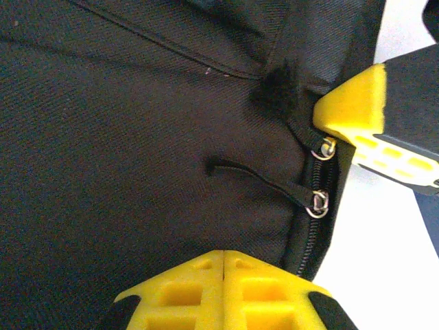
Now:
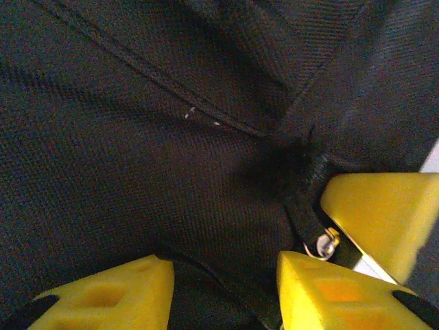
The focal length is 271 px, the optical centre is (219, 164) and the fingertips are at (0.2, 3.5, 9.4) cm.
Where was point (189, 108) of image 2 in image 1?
[207, 68]
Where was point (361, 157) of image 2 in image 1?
[326, 81]
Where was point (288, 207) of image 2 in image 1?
[291, 127]
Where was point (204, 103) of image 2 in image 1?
[215, 63]
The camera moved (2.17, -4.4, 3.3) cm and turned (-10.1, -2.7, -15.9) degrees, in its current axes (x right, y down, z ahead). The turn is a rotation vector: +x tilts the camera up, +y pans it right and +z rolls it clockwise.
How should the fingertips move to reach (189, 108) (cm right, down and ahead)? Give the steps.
Same point in image 1: (207, 68)
Lens distortion: small
With the camera's turn undone = (207, 68) rotated by (10.1, 2.7, 15.9) degrees = (255, 13)
Shift in y = 13 − 108 = -95 px
Pixels from centre = 13 − 164 = -151 px
Depth = (focal length × move down − pixels from centre × move ahead) ÷ shift = (271 × (-4.4) − (-151) × 3.3) ÷ (-95) = (-1192.4 − (-498.3)) ÷ (-95) = -694.1 ÷ (-95) = 7.3 cm
Right of the camera = (x − centre x) × depth ÷ focal length = (189 − 219) × 7.3 ÷ 271 = -0.8 cm
Down from the camera = (y − centre y) × depth ÷ focal length = (108 − 164) × 7.3 ÷ 271 = -1.5 cm
Offset = (right, down, depth) − fingertips = (-0.8, -1.5, 7.3) − (0.2, 3.5, 9.4) = (-1.0, -5.0, -2.1) cm
Between the fingers? no
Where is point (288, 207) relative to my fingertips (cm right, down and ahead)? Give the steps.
Same point in image 1: (291, 127)
Lens distortion: small
With the camera's turn undone = (291, 127) rotated by (10.1, 2.7, 15.9) degrees = (322, 101)
Shift in y = 101 − 207 = -106 px
Pixels from centre = 101 − 164 = -63 px
Depth = (focal length × move down − pixels from centre × move ahead) ÷ shift = (271 × (-4.4) − (-63) × 3.3) ÷ (-106) = (-1192.4 − (-207.9)) ÷ (-106) = -984.5 ÷ (-106) = 9.3 cm
Right of the camera = (x − centre x) × depth ÷ focal length = (288 − 219) × 9.3 ÷ 271 = 2.4 cm
Down from the camera = (y − centre y) × depth ÷ focal length = (207 − 164) × 9.3 ÷ 271 = 1.5 cm
Offset = (right, down, depth) − fingertips = (2.4, 1.5, 9.3) − (0.2, 3.5, 9.4) = (2.2, -2.0, -0.1) cm
Between the fingers? maybe
